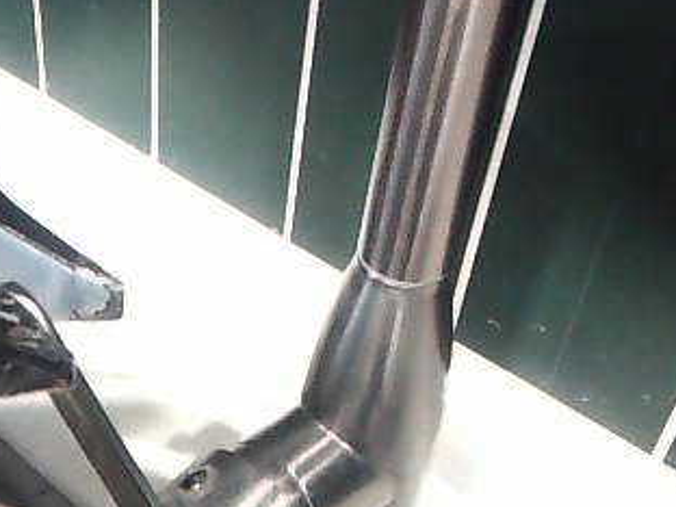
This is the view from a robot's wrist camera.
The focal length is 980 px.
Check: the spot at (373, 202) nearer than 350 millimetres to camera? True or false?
true

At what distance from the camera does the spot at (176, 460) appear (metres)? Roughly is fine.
0.37 metres

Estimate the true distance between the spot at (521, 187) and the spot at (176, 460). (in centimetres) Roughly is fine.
16 centimetres

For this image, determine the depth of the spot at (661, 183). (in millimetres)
294 millimetres

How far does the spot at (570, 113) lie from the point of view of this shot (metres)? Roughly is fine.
0.30 metres

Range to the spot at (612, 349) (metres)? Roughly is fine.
0.33 metres

